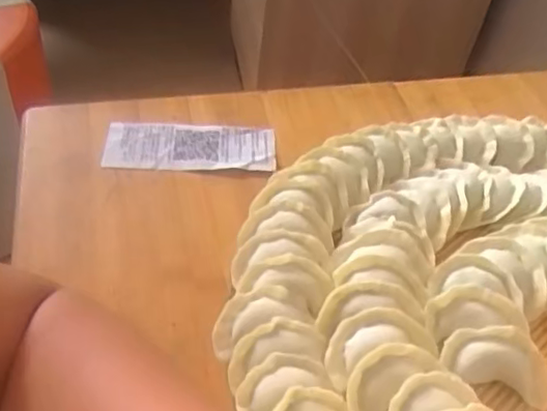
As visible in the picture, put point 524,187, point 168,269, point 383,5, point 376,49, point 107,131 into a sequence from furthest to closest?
point 376,49
point 383,5
point 107,131
point 524,187
point 168,269

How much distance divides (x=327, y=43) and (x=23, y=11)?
22.65 inches

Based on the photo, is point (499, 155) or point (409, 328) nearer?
point (409, 328)

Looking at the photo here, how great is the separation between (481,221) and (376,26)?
0.814m

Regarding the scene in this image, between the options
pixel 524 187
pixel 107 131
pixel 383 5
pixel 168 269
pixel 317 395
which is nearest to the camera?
pixel 317 395

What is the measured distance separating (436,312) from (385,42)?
94.0cm

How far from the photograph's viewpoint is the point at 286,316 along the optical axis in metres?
0.383

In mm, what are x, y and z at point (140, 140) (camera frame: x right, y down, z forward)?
(-112, -55, 532)

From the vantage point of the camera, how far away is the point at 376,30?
1211mm

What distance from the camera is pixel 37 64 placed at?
96.4 centimetres

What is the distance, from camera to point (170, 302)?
0.419 m

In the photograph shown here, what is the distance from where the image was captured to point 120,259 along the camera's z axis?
43.7 centimetres

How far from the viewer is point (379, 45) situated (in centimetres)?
125.3

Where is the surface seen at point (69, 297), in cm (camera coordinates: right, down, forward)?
(-10.2, 4.6, 31.3)

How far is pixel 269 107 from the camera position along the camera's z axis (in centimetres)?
57.5

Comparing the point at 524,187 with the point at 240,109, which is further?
the point at 240,109

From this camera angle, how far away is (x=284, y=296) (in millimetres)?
394

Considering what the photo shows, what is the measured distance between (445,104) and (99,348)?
16.42 inches

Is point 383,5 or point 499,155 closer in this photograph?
point 499,155

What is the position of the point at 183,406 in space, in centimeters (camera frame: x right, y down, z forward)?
(-3.4, 7.7, 24.0)

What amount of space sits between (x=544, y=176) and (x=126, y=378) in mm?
368

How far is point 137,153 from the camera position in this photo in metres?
0.518

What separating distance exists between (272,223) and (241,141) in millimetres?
120
